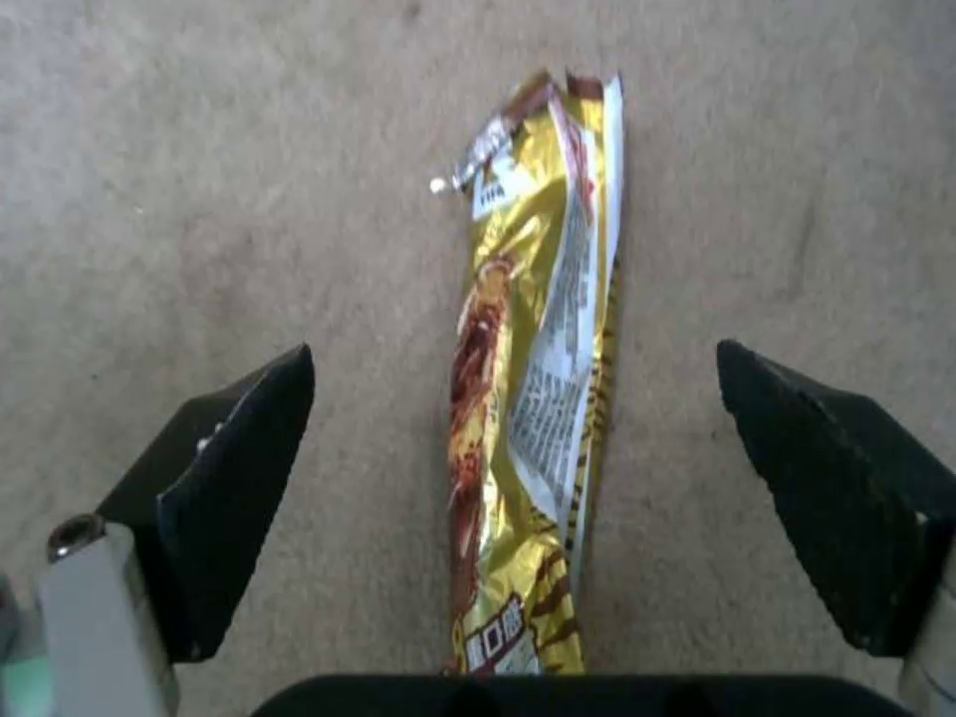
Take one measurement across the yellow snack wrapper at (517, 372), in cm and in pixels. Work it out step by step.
Actual span ≈ 5.1 cm
Edge pixels: (451, 371), (608, 374)
Apparent span = √((608 - 451)² + (374 - 371)²) = 157 px
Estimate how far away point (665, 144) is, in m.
0.196
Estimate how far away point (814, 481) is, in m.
0.088
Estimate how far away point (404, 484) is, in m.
0.160
